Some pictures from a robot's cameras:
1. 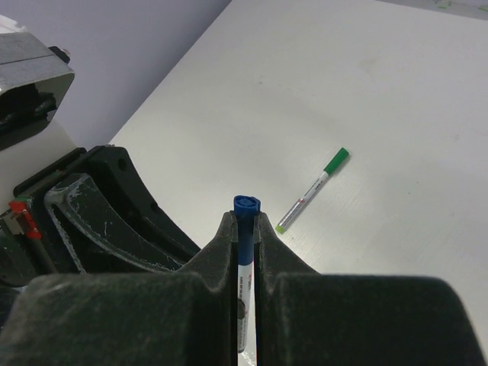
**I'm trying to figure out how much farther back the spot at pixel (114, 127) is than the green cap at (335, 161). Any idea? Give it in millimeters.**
274 mm.

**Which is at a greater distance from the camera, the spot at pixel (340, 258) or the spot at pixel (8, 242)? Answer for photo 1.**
The spot at pixel (340, 258).

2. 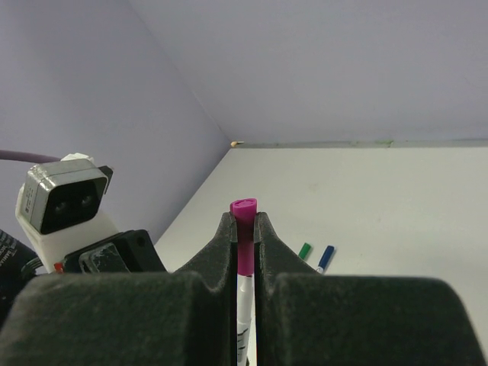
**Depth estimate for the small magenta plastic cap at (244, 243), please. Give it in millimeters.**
126 mm.

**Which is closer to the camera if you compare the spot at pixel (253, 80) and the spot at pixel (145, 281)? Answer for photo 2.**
The spot at pixel (145, 281).

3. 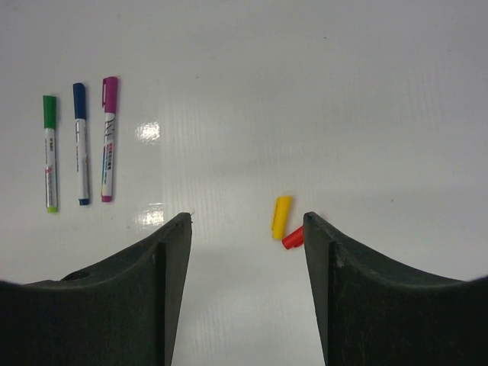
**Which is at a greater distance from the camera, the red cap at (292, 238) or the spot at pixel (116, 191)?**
The spot at pixel (116, 191).

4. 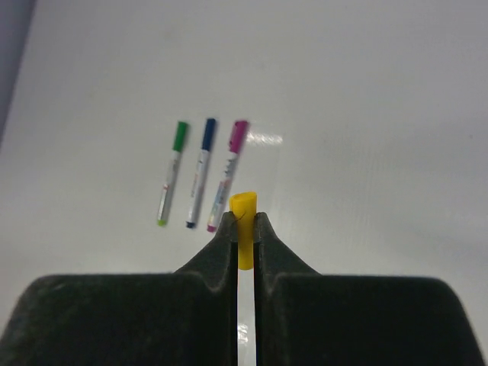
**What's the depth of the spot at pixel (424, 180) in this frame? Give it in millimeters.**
281 mm.

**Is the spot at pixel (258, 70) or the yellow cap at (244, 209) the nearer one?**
The yellow cap at (244, 209).

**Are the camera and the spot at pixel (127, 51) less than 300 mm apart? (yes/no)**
No.

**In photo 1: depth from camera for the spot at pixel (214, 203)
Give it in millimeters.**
461 mm.

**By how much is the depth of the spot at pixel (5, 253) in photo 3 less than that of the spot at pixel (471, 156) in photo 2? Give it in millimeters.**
110 mm.

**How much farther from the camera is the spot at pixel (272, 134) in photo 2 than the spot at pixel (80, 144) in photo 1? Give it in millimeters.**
185 mm.

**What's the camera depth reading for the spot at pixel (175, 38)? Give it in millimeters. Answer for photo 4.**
436 mm.

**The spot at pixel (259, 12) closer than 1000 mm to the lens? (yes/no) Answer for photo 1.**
Yes.

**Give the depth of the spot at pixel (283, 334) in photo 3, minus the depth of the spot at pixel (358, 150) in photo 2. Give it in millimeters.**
-353 mm.

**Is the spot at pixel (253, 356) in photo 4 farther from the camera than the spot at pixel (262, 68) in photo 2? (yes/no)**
No.

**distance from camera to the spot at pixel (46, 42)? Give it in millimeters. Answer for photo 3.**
365 mm.

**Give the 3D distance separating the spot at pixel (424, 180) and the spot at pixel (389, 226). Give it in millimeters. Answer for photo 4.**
55 mm.

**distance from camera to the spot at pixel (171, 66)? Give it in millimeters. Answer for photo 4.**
431 mm.

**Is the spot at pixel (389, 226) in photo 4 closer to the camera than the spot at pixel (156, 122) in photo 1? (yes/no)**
Yes.

